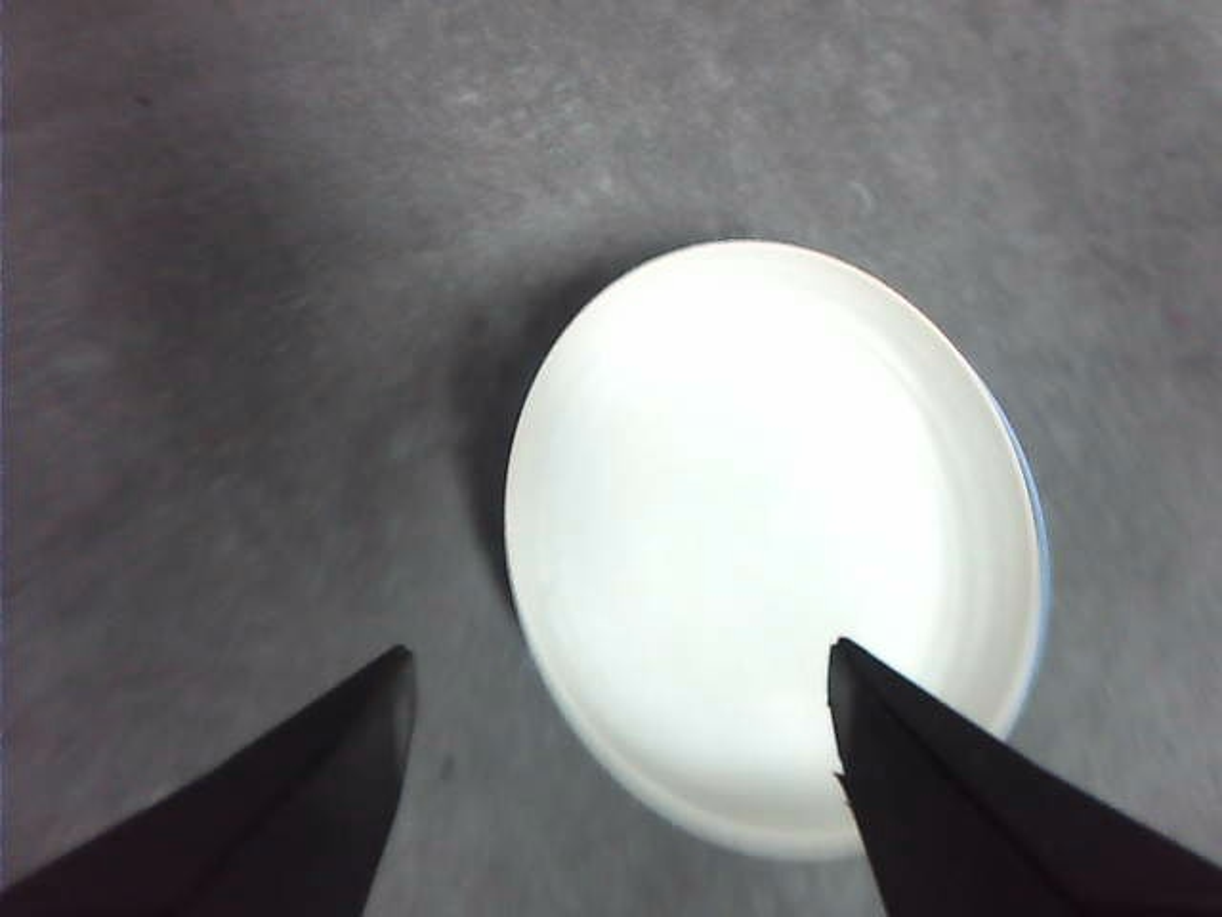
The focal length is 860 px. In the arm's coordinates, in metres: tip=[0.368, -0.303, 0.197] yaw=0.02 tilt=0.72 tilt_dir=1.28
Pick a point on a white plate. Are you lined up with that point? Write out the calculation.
White plate: pixel (760, 467)
Spot straight below the gripper: (492, 716)
Gap right in the picture ≈ 0.094 m
Gap up in the picture ≈ 0.088 m
Picture right, in the arm's axes = (cos(yaw), sin(yaw)) = (cos(0.02), sin(0.02)) = (1.000, 0.020)
Picture up, in the arm's axes = (-sin(yaw), cos(yaw)) = (-0.020, 1.000)
Move = gap right × picture right + gap up × picture up = 0.094 × (1.000, 0.020) + 0.088 × (-0.020, 1.000) = (0.092, 0.090) m
Target = tip + move = (0.368, -0.303) + (0.092, 0.090) = (0.460, -0.213) m
Distance to move = √(0.092² + 0.090²) = 0.129 m
Lined up (within 0.02 m)? 0.129 ≥ 0.02, so no
